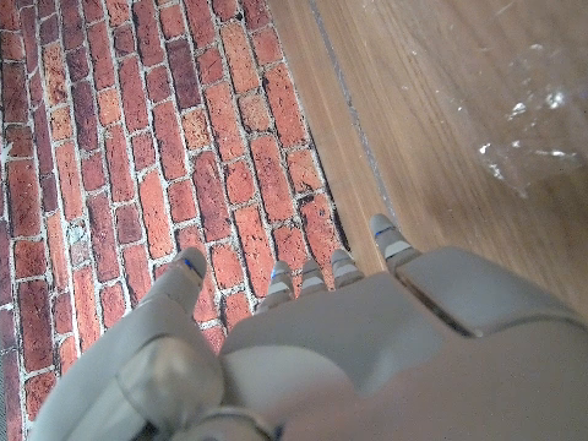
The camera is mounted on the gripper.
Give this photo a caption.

A grey robotic hand reaches over a brick-patterned sheet on a wooden surface.

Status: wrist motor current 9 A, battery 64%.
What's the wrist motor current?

The wrist motor current is 9 A.

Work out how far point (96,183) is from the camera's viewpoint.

From where the picture was taken, point (96,183) is about 61.6 cm away.

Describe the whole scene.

A grey robot hand with several fingers extends from the bottom of the view. On the left is a sheet printed with red bricks, and on the right is a brown wood-grain surface. Some clear, shiny plastic lies toward the upper right.

